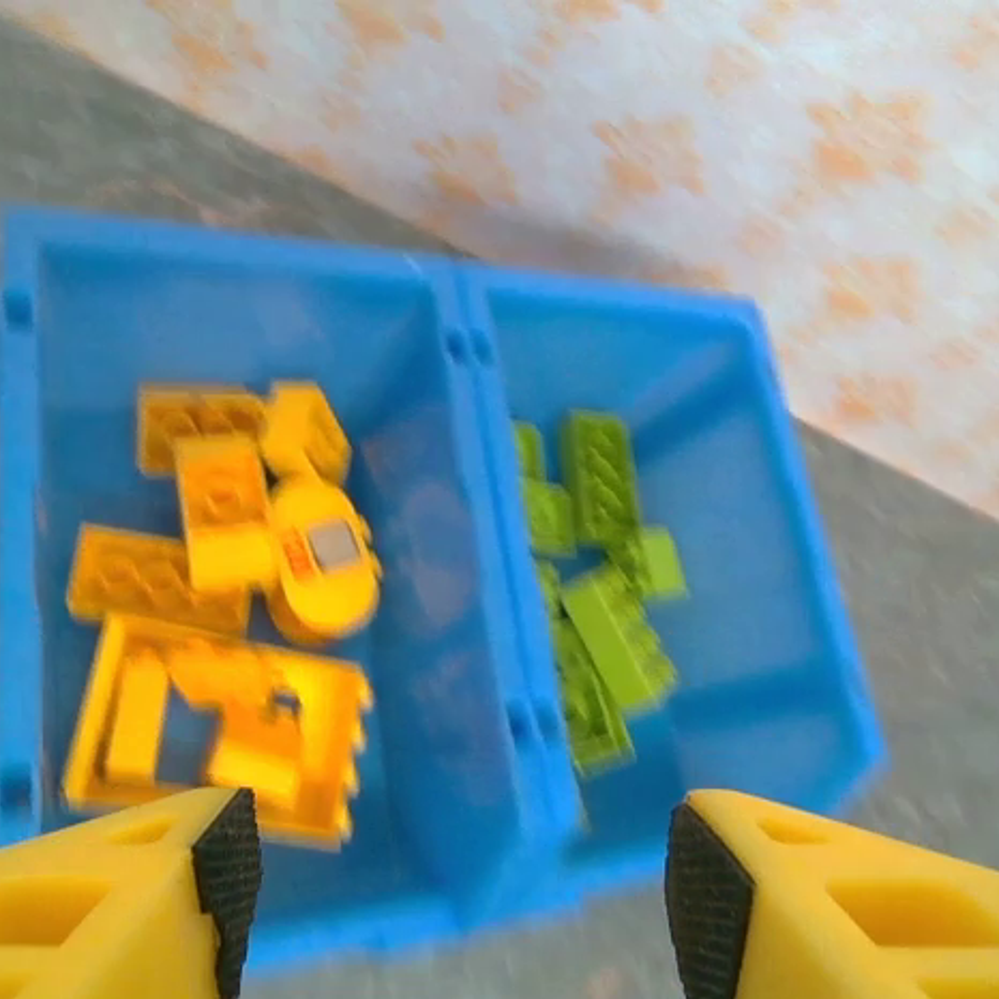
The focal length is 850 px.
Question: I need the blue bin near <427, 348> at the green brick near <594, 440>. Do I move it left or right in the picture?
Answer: Right

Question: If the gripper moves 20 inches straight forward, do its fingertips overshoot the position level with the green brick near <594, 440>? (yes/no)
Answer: Yes

